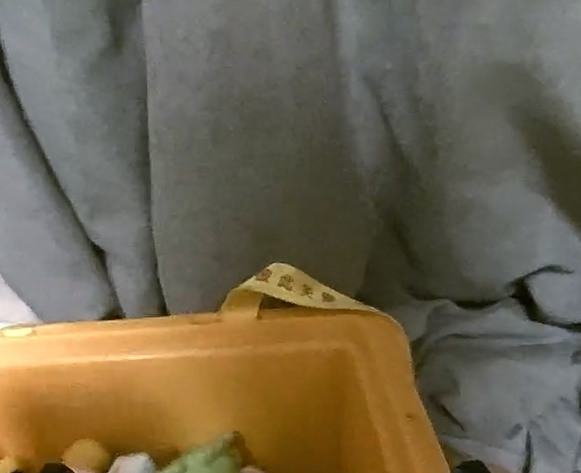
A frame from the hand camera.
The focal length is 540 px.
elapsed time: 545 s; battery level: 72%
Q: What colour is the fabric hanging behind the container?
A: The fabric is grey.
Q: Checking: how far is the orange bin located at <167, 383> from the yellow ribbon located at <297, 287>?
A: Approximately 0.093 metres.
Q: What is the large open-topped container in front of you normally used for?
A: It is normally used for holding and storing things.
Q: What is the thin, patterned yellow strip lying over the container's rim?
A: A yellow ribbon
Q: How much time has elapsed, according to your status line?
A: The elapsed time is 545 s.
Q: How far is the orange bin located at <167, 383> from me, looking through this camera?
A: Approximately 0.292 metres.
